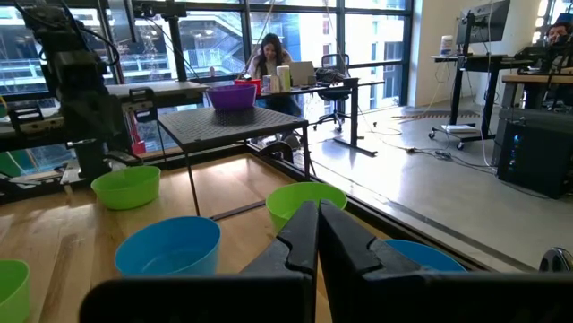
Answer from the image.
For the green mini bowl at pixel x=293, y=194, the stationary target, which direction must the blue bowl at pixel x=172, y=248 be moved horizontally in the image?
right
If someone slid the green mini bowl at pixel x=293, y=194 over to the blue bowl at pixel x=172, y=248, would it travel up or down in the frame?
down
